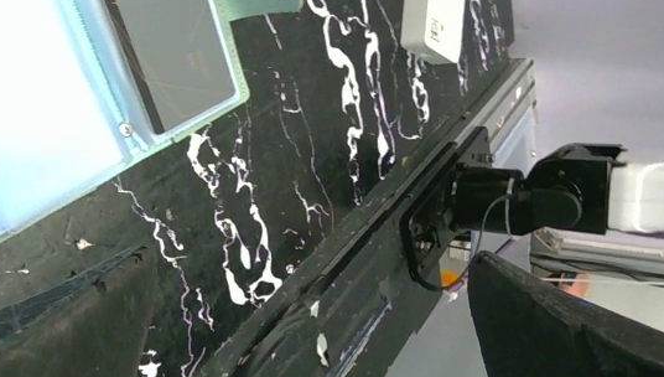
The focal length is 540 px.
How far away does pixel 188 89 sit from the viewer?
0.812 ft

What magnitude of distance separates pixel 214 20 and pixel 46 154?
0.105 m

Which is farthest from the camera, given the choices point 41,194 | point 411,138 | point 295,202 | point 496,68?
point 496,68

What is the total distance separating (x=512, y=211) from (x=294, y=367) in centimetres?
23.5

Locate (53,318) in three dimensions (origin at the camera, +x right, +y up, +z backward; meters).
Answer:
(-0.048, -0.023, -0.091)

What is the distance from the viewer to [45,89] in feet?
0.638

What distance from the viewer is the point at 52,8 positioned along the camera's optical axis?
0.196 meters

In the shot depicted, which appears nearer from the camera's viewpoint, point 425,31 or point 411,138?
point 425,31

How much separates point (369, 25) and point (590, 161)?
209mm

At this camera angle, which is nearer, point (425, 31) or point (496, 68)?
point (425, 31)

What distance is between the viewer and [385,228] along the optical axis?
439 millimetres

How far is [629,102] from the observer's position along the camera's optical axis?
0.678 metres

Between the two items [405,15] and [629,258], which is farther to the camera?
[629,258]

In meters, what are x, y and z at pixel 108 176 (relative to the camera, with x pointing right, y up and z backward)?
(-0.092, 0.005, -0.218)

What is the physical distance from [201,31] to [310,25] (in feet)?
0.329

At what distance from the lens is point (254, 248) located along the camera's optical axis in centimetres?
30.8

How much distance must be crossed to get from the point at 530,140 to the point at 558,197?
1.130ft

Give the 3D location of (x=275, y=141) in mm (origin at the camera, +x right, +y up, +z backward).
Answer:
(-33, 27, -316)

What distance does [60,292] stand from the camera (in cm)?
10.4

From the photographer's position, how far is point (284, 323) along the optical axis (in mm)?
340

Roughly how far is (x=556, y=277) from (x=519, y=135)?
0.818 feet

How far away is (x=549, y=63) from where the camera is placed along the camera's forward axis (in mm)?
705

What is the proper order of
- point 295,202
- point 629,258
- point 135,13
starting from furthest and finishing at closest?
point 629,258 → point 295,202 → point 135,13
